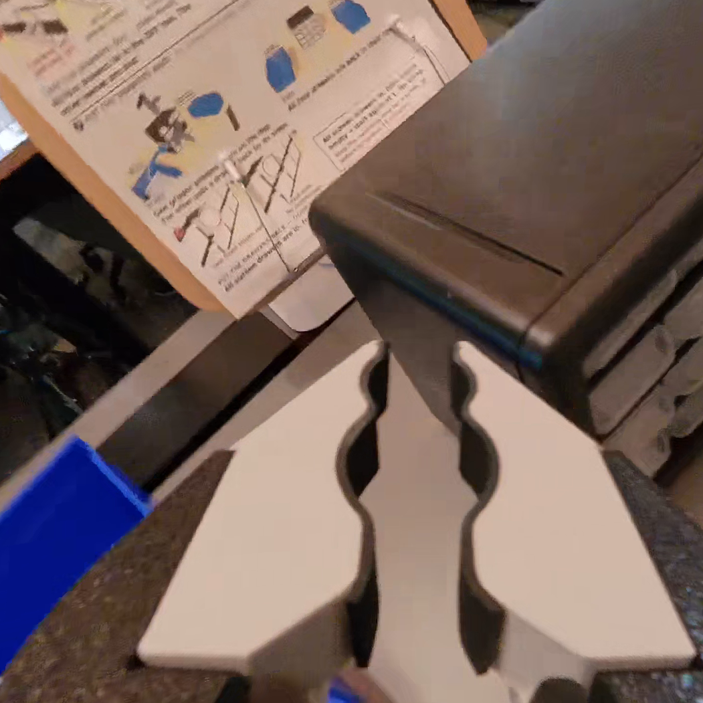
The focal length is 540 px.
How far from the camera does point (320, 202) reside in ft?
0.886

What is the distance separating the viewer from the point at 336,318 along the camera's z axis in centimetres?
55.4

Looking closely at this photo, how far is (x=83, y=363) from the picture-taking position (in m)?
1.990

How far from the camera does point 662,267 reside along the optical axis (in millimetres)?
169

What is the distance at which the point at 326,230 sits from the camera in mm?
264

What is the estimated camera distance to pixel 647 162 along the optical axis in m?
0.188

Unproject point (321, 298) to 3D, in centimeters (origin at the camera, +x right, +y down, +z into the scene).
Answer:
(-2.6, -5.1, 57.6)

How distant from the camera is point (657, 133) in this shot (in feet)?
0.638

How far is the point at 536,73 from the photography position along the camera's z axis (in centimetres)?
25.4

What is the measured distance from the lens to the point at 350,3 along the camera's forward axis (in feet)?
1.499
